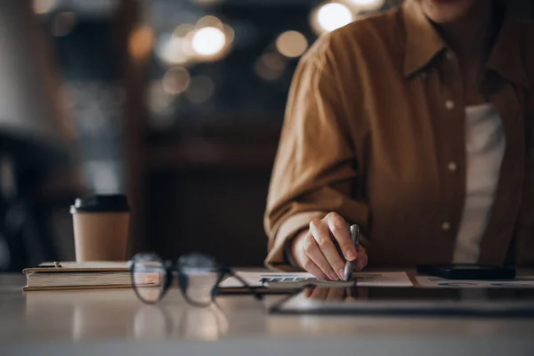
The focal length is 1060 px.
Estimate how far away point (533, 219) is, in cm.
192.7
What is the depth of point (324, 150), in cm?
181.8
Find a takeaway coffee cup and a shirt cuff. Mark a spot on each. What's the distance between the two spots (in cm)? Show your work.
Takeaway coffee cup: pixel (101, 228), depth ≈ 168.5 cm
Shirt cuff: pixel (287, 237), depth ≈ 168.9 cm
Difference across the image ≈ 29.7 cm
Depth difference = 168.9 - 168.5 = 0.4 cm
Total distance = sqrt(difference across the image^2 + depth difference^2) = sqrt(29.7^2 + 0.4^2) = 29.7 cm
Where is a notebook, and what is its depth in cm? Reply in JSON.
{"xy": [77, 276], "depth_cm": 146.8}
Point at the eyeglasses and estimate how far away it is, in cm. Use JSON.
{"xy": [187, 277], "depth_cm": 127.7}
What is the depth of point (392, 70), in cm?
191.3
